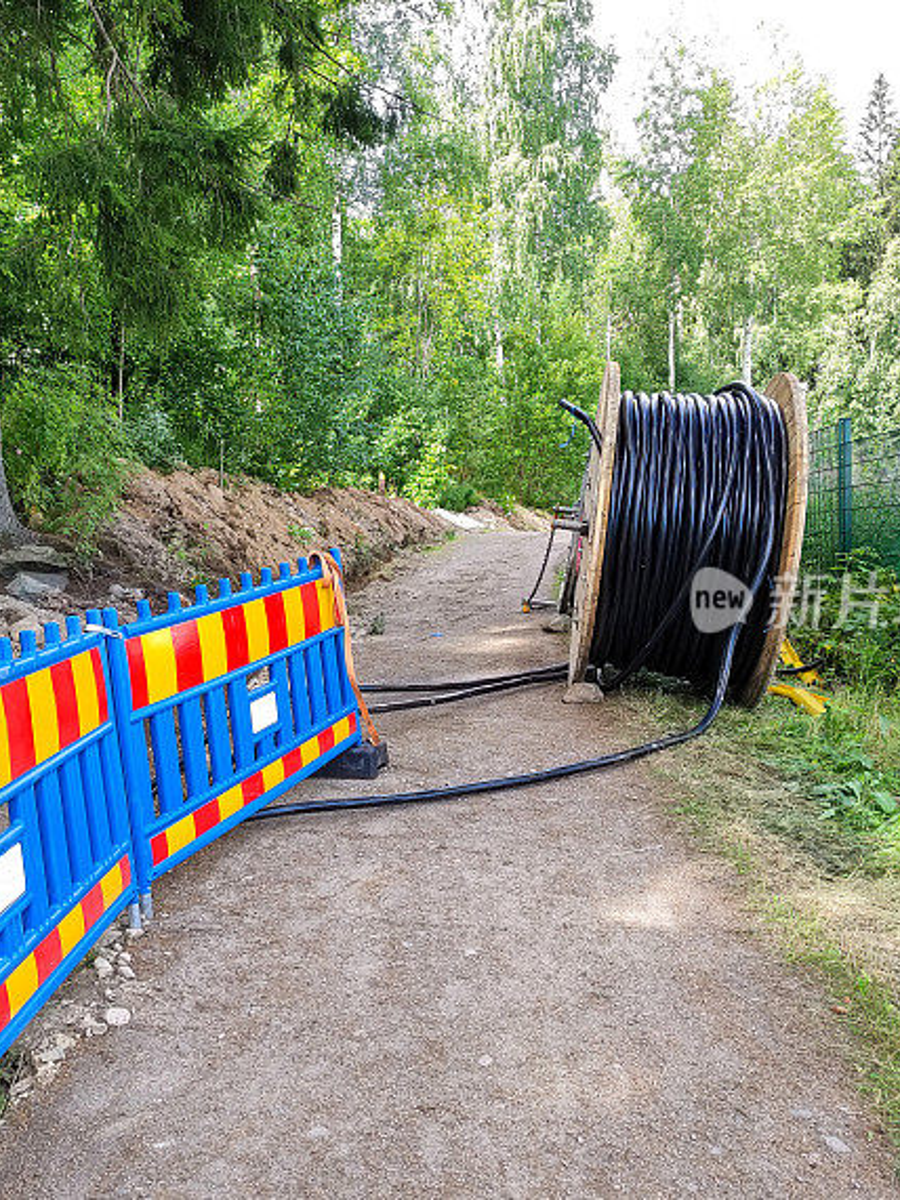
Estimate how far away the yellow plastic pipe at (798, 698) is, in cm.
689.5
